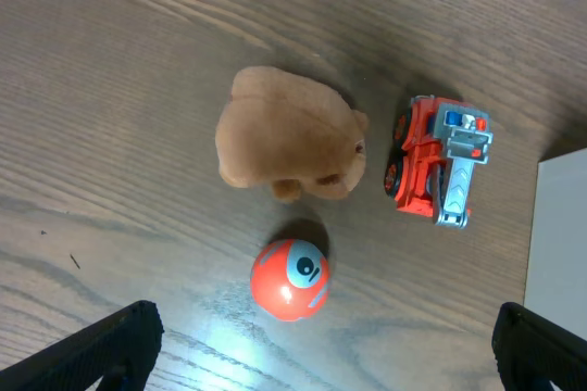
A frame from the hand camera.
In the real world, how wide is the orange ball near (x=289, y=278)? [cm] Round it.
Probably around 6 centimeters.
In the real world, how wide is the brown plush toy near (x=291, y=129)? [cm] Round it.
Probably around 10 centimeters.
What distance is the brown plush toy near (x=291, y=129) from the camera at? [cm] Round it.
21 centimeters, roughly.
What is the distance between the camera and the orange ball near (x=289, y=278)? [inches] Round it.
Its depth is about 9 inches.
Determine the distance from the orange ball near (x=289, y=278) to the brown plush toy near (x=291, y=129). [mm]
Just about 97 millimeters.
